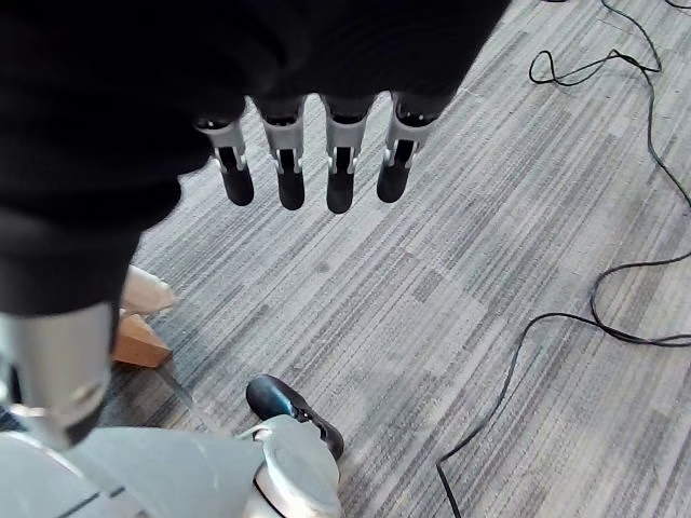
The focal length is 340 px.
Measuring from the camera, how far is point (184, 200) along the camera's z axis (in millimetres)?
763

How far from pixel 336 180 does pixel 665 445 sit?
72.7 centimetres

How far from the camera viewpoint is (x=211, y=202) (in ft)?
2.482

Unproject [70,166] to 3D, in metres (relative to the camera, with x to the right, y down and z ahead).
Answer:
(-0.052, -0.022, 0.067)

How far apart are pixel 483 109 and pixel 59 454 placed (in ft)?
3.162

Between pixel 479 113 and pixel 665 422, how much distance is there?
2.371 feet

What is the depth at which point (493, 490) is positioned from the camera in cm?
54.2

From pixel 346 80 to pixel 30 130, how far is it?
61mm

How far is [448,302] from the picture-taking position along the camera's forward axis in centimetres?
65.6

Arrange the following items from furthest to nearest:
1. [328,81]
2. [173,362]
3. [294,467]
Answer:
1. [173,362]
2. [294,467]
3. [328,81]

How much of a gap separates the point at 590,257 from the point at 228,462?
0.748 metres

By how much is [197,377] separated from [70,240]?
0.613 metres

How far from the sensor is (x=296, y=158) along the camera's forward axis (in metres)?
0.168

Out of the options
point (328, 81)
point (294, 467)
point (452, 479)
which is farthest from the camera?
point (452, 479)

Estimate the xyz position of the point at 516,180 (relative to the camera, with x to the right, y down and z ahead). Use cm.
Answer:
(39.7, -21.7, 75.4)

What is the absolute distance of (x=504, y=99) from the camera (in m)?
0.835

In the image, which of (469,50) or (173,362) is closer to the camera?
(469,50)

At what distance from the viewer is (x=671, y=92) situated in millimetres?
822

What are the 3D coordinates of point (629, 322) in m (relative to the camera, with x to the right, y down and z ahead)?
(0.544, 0.082, 0.630)

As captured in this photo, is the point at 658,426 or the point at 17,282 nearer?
the point at 17,282

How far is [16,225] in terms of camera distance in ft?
0.238

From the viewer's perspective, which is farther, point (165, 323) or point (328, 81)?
point (165, 323)

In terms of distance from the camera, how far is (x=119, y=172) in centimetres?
7.2
